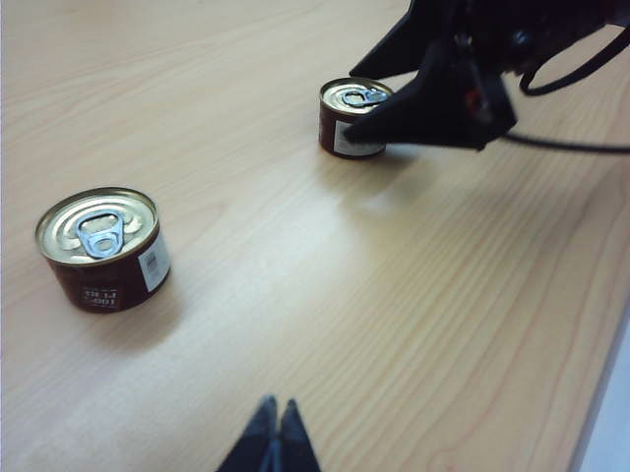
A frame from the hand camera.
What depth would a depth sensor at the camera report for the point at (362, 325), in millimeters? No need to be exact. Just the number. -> 226
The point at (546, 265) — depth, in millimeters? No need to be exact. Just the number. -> 262
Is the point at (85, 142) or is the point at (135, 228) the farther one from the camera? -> point at (85, 142)
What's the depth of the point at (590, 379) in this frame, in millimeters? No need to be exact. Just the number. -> 209
